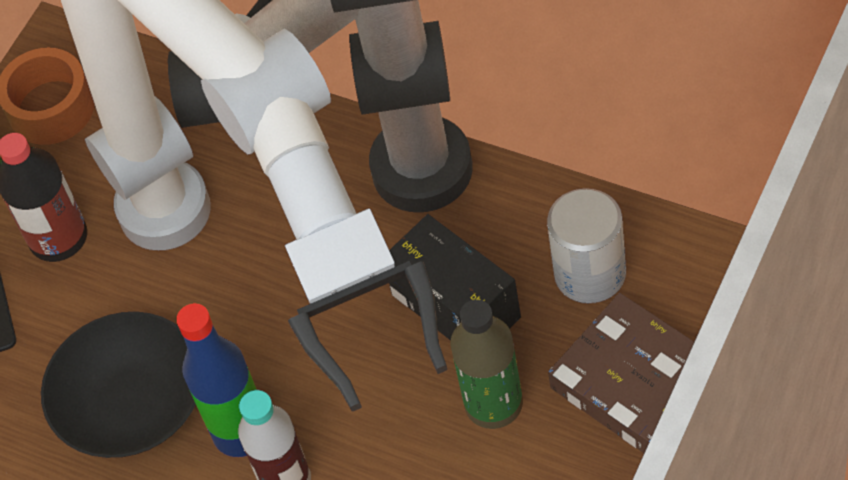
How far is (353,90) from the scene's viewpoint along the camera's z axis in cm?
339.1

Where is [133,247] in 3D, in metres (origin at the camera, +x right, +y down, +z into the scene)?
(-0.313, 0.008, 2.291)

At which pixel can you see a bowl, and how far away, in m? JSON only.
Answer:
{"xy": [118, 385], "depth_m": 2.198}

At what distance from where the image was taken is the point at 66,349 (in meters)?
2.190

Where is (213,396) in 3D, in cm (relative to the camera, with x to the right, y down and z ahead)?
(-20.1, 14.9, 203.1)

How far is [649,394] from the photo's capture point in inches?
81.99

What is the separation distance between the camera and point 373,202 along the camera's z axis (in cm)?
228.5

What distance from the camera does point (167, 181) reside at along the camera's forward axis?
2.225 m

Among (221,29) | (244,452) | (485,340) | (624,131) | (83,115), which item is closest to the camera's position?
(221,29)

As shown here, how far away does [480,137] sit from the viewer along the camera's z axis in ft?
10.872

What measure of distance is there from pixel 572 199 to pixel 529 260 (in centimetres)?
12.2

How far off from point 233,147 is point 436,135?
26.3 cm

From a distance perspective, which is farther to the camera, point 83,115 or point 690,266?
point 83,115

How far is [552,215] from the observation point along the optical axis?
2.118 metres

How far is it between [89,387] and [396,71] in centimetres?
46.4

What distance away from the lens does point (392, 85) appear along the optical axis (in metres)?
2.102

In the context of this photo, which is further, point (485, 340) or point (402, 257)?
point (402, 257)

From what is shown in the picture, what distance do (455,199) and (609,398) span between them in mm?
308
